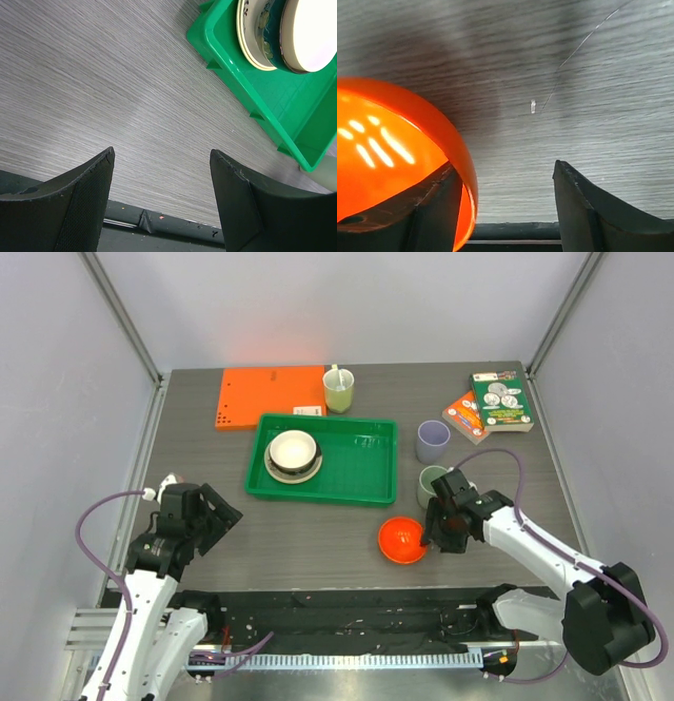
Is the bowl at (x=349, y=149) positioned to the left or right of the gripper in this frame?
The bowl at (x=349, y=149)? left.
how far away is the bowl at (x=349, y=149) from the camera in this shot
Depth: 18.0 centimetres.
